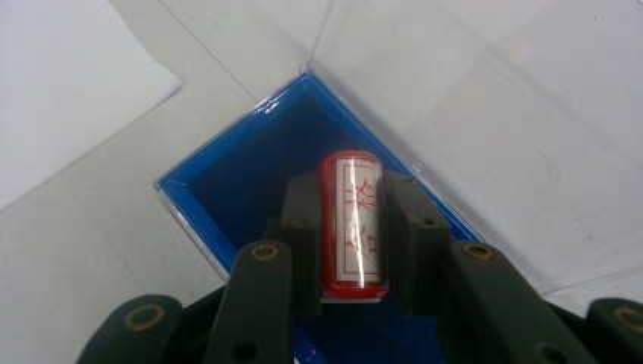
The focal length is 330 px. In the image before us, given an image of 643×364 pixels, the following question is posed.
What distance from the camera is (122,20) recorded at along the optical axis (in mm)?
176

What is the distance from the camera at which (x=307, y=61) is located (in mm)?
172

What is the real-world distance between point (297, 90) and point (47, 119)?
122 millimetres

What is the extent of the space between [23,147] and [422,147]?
18.8 centimetres

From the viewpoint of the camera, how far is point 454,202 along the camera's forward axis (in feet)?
0.502

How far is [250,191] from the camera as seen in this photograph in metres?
0.136

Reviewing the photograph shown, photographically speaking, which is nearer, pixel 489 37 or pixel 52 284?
pixel 52 284

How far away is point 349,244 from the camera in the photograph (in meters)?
0.086

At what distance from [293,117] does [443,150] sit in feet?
0.244

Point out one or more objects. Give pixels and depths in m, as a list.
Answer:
- red stamp [351,220]: 0.088 m
- blue ink pad box [228,175]: 0.137 m

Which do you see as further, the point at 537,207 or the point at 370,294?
the point at 537,207

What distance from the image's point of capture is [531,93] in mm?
172

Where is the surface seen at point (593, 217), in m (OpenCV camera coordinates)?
(0.128, 0.017, 0.154)

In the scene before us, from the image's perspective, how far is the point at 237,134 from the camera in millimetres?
141

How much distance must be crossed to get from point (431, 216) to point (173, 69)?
0.497 ft

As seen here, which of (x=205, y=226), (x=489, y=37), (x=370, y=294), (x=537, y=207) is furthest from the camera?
(x=489, y=37)

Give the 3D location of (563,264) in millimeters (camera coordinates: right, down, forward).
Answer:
(109, 37, 147)

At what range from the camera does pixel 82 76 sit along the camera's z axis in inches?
6.50
